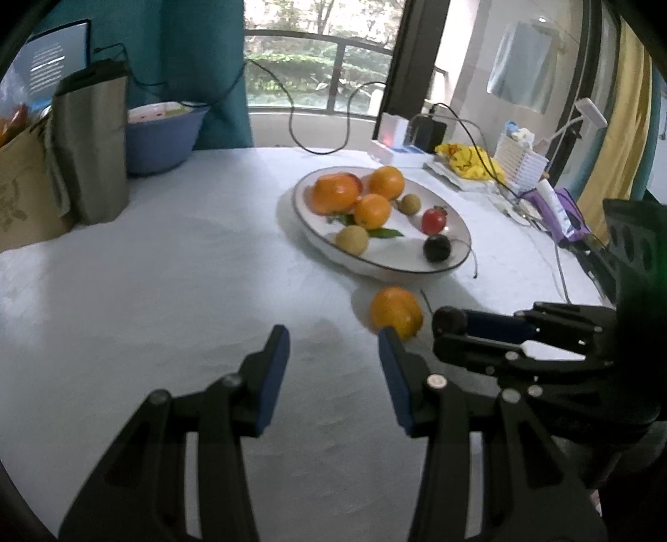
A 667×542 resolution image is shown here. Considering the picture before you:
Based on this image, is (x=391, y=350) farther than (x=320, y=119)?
No

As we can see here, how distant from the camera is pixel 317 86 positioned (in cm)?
155.2

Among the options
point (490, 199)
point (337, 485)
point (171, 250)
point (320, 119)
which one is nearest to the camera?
point (337, 485)

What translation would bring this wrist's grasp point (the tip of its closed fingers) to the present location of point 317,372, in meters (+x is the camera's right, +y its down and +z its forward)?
(-0.008, 0.026, 0.010)

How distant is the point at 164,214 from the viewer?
21.3cm

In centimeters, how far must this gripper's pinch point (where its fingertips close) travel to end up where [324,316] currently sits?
4.0

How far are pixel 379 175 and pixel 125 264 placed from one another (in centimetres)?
26.2

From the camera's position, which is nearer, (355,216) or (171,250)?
(171,250)

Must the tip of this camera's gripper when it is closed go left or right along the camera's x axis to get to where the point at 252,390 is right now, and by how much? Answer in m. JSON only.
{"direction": "left", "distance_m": 0.026}

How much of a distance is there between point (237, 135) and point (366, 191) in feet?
0.743

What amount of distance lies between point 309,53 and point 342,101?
47.7 cm

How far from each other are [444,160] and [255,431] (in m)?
0.486

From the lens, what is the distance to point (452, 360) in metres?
0.128

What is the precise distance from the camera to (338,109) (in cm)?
172.5

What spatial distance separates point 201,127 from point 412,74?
411mm

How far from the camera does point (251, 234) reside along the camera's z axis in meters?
0.216

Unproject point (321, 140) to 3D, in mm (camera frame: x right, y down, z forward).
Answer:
(-79, -943, 1711)

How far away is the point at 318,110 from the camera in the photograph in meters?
1.647

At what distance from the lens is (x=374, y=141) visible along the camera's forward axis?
0.411 metres

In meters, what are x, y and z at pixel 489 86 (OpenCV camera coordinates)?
(1.039, -1.200, 1.114)

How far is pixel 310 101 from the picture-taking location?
1625 mm

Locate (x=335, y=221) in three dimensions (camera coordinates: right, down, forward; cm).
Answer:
(0.3, -4.6, 24.1)

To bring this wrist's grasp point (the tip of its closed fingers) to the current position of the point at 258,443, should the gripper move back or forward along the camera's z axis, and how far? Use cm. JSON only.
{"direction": "back", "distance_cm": 2.6}

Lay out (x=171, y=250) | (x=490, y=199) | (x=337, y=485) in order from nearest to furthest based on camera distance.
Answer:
1. (x=337, y=485)
2. (x=171, y=250)
3. (x=490, y=199)

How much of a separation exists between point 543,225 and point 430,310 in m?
0.384

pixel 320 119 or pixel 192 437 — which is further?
pixel 320 119

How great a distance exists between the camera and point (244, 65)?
25.9 centimetres
